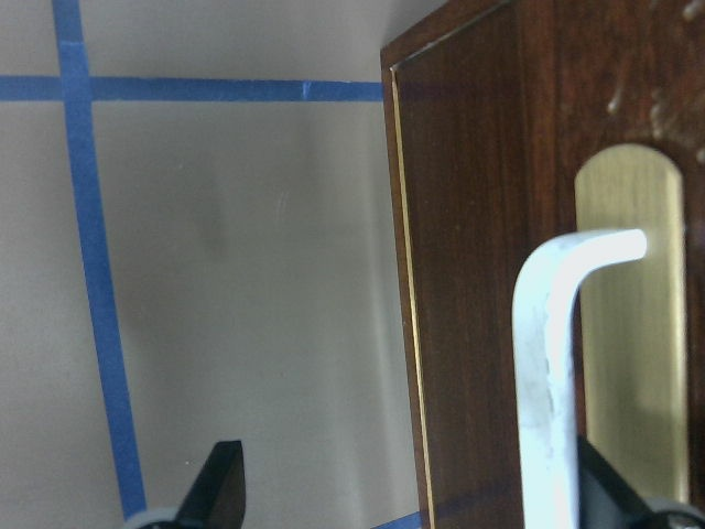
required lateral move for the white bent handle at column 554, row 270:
right
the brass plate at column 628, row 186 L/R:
right
